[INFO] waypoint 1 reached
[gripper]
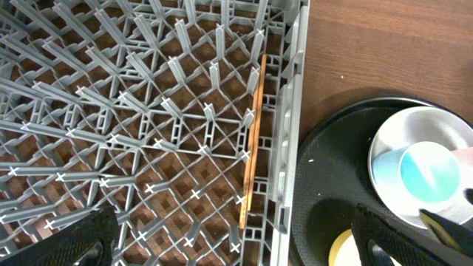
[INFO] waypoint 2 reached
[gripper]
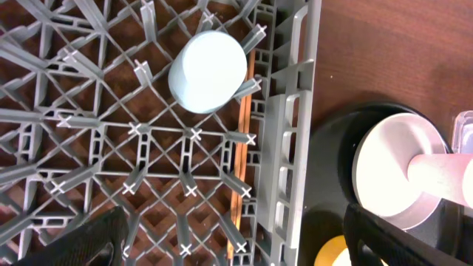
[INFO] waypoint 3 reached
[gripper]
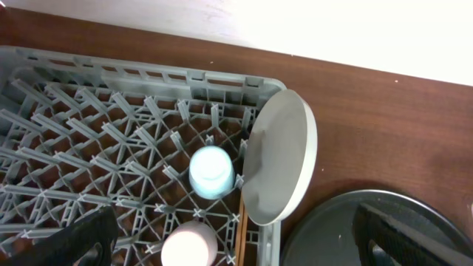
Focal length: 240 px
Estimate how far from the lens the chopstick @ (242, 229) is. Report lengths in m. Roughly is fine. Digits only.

0.38

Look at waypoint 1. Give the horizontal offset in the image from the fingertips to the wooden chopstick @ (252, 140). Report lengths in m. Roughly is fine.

right by 0.02

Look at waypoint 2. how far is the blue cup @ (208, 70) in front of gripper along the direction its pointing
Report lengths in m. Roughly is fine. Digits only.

0.13

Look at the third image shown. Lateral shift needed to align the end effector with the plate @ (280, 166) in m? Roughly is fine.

right by 0.06

